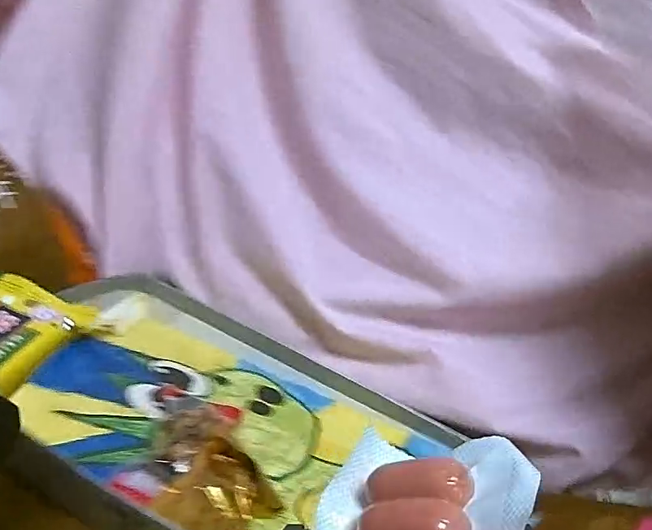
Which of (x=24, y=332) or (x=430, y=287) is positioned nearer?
(x=24, y=332)

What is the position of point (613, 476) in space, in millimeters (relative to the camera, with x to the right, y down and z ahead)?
(243, 173, 445)

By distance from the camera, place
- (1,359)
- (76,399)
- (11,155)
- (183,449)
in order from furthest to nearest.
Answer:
(11,155) > (76,399) > (183,449) > (1,359)

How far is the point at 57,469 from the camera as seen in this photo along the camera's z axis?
0.864ft

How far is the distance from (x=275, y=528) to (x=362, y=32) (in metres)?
0.43

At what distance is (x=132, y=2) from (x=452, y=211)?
1.204 feet

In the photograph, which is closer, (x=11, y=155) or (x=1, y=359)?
(x=1, y=359)

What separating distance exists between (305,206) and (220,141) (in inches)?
3.78

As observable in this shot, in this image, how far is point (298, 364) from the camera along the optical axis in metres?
0.49

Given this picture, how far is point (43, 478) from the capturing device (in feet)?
0.89

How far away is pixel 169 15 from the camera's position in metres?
0.53

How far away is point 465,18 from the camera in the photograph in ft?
1.70

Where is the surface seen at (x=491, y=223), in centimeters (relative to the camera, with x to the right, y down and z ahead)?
(14.0, -3.8, 50.4)

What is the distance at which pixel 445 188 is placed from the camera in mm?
513

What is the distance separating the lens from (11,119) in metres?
0.54

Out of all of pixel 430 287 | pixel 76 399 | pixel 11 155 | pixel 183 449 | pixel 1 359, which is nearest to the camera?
pixel 1 359

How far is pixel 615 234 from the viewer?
0.49 meters

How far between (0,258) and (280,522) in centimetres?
26.6

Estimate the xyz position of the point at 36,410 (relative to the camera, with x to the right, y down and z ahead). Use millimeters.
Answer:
(-183, 81, 339)

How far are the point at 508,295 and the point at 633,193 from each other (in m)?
0.17

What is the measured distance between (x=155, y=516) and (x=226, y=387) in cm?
21.1

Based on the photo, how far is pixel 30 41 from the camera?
0.54m

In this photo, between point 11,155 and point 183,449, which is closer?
point 183,449
